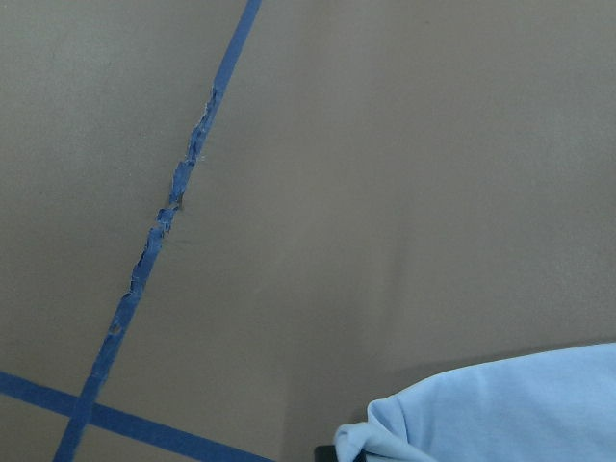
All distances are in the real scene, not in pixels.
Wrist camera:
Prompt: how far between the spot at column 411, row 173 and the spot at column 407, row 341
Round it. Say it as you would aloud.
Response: Ten centimetres.

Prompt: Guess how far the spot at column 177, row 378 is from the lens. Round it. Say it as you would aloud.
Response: Twenty-three centimetres.

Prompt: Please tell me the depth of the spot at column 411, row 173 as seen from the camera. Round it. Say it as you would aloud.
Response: Twenty-six centimetres.

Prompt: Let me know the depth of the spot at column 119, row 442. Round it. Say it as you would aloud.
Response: Twenty-two centimetres.

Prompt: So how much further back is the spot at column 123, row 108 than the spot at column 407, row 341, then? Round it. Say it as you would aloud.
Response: Six centimetres.

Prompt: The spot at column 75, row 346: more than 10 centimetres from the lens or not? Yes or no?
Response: Yes.

